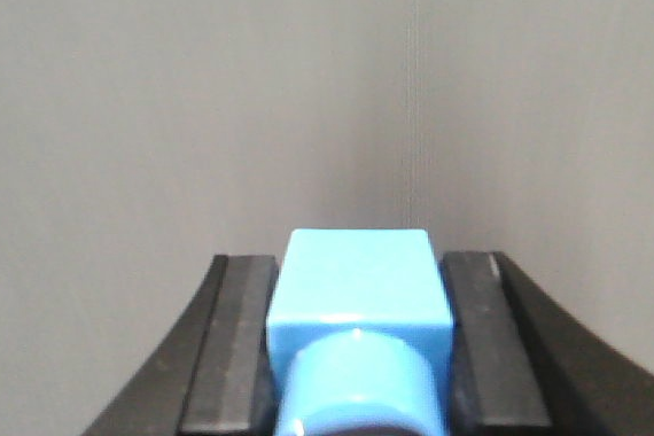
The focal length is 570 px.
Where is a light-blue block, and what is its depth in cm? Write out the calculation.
Position in the image: (360, 324)
Edges: (267, 332), (451, 332)
Size in pixels = 451 - 267 = 184 px
True size: about 2.8 cm
Distance from the camera = focal length * true size / size in pixels = 570 * 2.8 / 184 = 8.7 cm
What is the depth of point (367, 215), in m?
0.350
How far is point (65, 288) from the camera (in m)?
0.340
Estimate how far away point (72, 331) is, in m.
0.339
